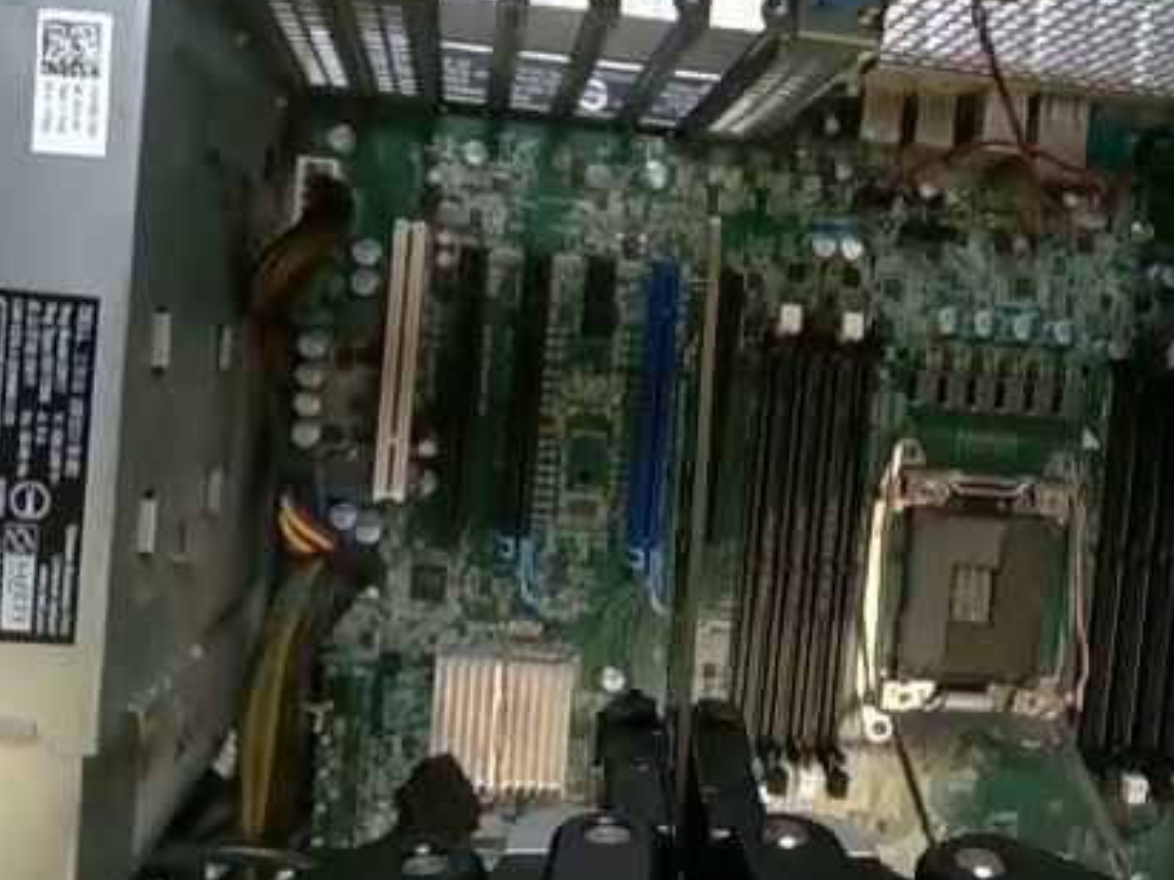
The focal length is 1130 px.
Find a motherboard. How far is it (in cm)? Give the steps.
Position in the image: (676, 417)
Edge pixels: (287, 470), (1101, 491)
Size in pixels = √((1101 − 287)² + (491 − 470)²) = 814 px
Actual size ≈ 27.4 cm
Distance from the camera = focal length × actual size / size in pixels = 1130 × 27.4 / 814 = 38.0 cm
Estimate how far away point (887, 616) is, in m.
0.378
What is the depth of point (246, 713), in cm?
27.3
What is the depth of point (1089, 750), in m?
0.383
